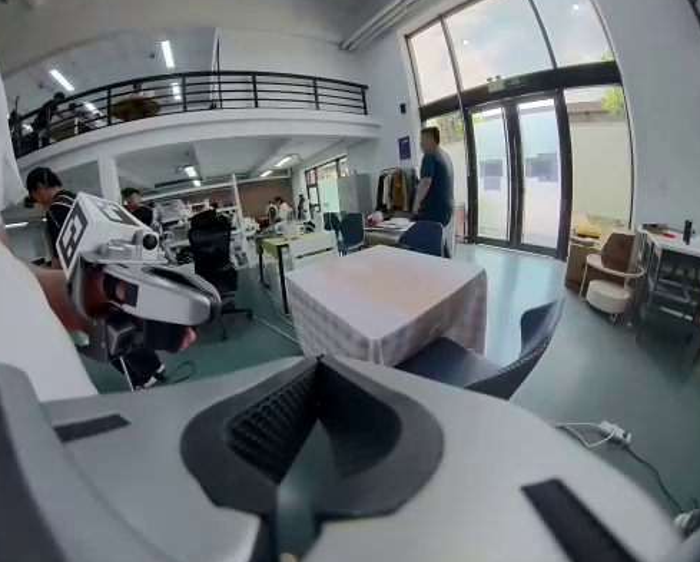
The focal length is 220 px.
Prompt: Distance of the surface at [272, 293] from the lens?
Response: ~2.69 meters.

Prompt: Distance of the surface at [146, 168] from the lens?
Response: ~3.36 meters.

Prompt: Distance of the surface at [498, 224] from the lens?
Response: ~3.37 meters.

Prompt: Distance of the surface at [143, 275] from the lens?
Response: ~0.12 meters.

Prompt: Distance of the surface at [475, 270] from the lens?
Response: ~0.90 meters.

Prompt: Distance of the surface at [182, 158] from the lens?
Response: ~3.61 meters.

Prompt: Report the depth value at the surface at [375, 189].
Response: ~5.11 meters.

